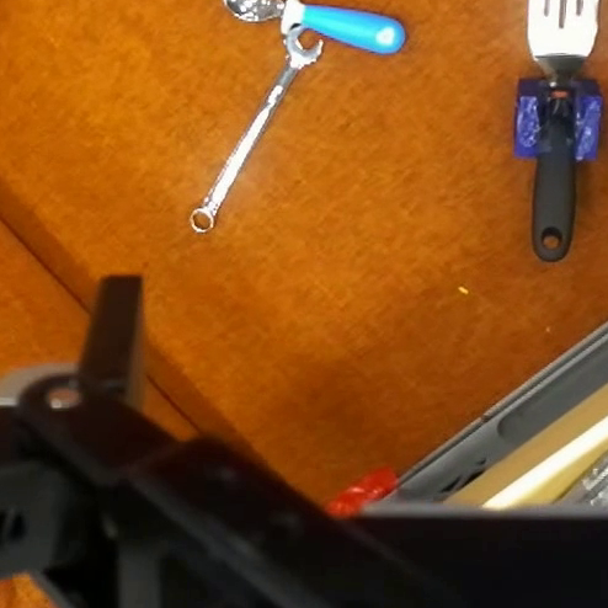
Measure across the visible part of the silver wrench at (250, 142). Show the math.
True size ≈ 16.4 cm
Opposite edges: (203, 233), (302, 45)
Size in the image = √((302 - 203)² + (233 - 45)²) = 212 px
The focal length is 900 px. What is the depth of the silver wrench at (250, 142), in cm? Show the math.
Distance = focal length × true size / size in the image = 900 × 16.4 / 212 = 69.6 cm
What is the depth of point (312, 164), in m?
0.68
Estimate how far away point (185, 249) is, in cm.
71.7
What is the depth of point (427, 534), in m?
0.09
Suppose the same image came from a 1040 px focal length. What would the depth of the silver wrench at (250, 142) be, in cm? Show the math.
Distance = focal length × true size / size in the image = 1040 × 16.4 / 212 = 80.5 cm
